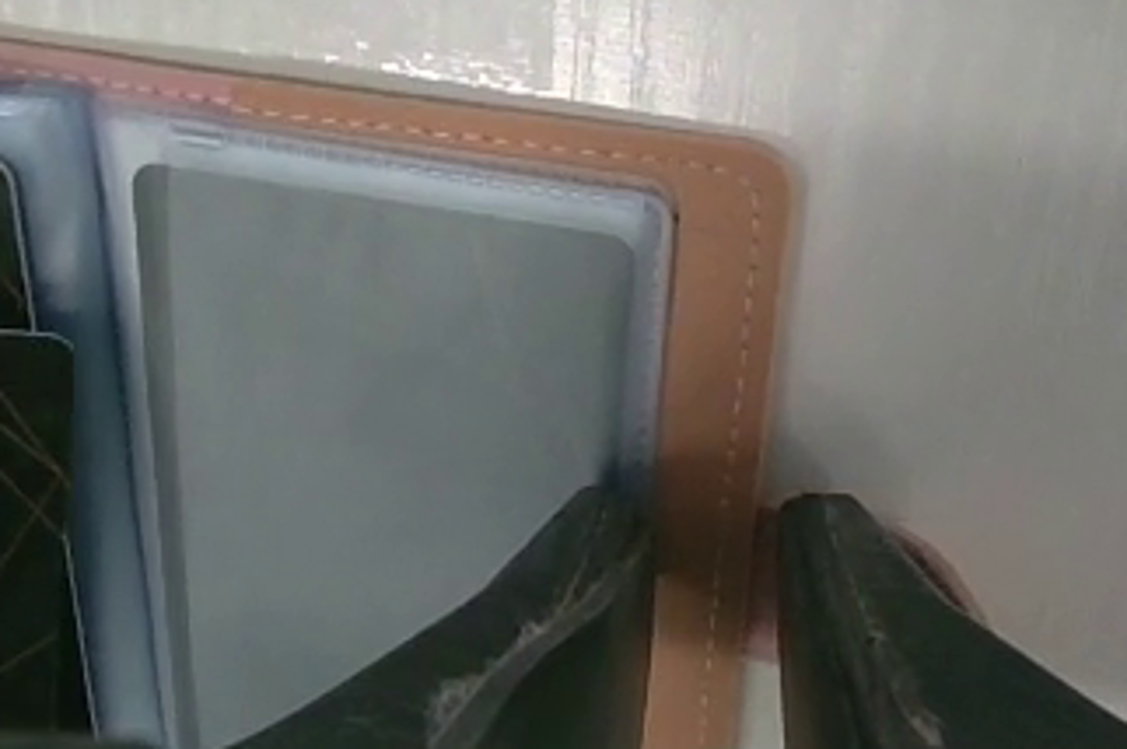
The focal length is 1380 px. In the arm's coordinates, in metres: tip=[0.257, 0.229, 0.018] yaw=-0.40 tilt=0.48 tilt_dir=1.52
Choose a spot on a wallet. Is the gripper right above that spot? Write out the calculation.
Wallet: at (369, 320)
Where the gripper would land: (718, 500)
Error right in the picture ≈ -0.036 m
Error up in the picture ≈ 0.022 m
Picture right, in the arm's axes = (cos(yaw), sin(yaw)) = (cos(-0.40), sin(-0.40)) = (0.921, -0.389)
Picture up, in the arm's axes = (-sin(yaw), cos(yaw)) = (0.389, 0.921)
Move = error right × picture right + error up × picture up = -0.036 × (0.921, -0.389) + 0.022 × (0.389, 0.921) = (-0.025, 0.034) m
Target = tip + move = (0.257, 0.229) + (-0.025, 0.034) = (0.232, 0.263) m
Length of the move = √((-0.025)² + 0.034²) = 0.042 m
Lined up (within 0.02 m)? 0.042 ≥ 0.02, so no
